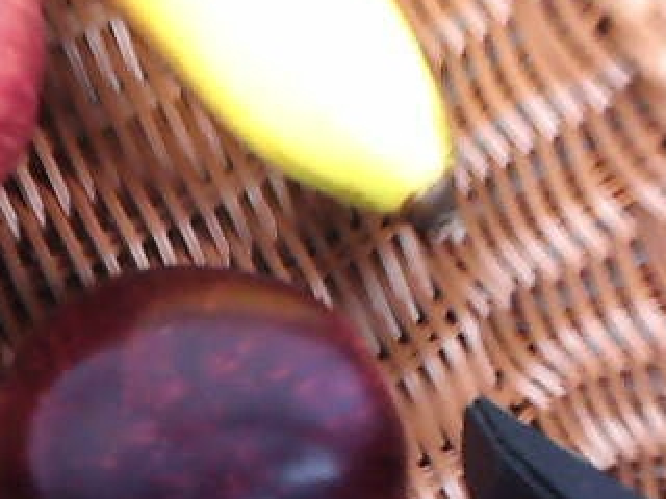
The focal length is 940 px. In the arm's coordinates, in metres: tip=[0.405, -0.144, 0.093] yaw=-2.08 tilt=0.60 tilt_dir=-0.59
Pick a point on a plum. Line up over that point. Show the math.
Plum: pixel (198, 452)
Spot straight below the gripper: (206, 432)
Gap right in the picture: about -0.001 m
Gap up in the picture: about -0.003 m
Picture right, in the arm's axes = (cos(yaw), sin(yaw)) = (cos(-2.08), sin(-2.08)) = (-0.487, -0.873)
Picture up, in the arm's axes = (-sin(yaw), cos(yaw)) = (0.873, -0.487)
Move = gap right * picture right + gap up * picture up = -0.001 * (-0.487, -0.873) + (-0.003) * (0.873, -0.487) = (-0.002, 0.002) m
Target = tip + move = (0.405, -0.144) + (-0.002, 0.002) = (0.403, -0.142) m
Distance to move = sqrt((-0.002)^2 + 0.002^2) = 0.003 m
Lined up already (within 0.02 m)? 0.003 < 0.02, so yes
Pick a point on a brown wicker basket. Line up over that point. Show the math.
Brown wicker basket: pixel (637, 287)
Spot straight below the gripper: (206, 432)
Gap right in the picture: about 0.072 m
Gap up in the picture: about 0.022 m
Picture right, in the arm's axes = (cos(yaw), sin(yaw)) = (cos(-2.08), sin(-2.08)) = (-0.487, -0.873)
Picture up, in the arm's axes = (-sin(yaw), cos(yaw)) = (0.873, -0.487)
Move = gap right * picture right + gap up * picture up = 0.072 * (-0.487, -0.873) + 0.022 * (0.873, -0.487) = (-0.016, -0.074) m
Target = tip + move = (0.405, -0.144) + (-0.016, -0.074) = (0.389, -0.218) m
Distance to move = sqrt((-0.016)^2 + (-0.074)^2) = 0.076 m
Lined up already (within 0.02 m)? 0.076 >= 0.02, so no
